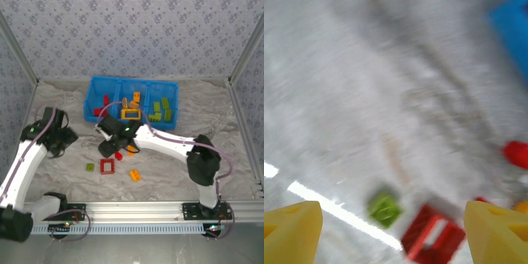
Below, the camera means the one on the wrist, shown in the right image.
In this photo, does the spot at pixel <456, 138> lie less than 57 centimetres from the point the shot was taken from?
Yes
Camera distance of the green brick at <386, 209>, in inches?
10 inches from the camera.
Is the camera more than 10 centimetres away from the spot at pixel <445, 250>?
Yes
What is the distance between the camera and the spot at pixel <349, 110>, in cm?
Roughly 24 centimetres from the viewpoint.
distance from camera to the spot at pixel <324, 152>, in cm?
24 centimetres or so.
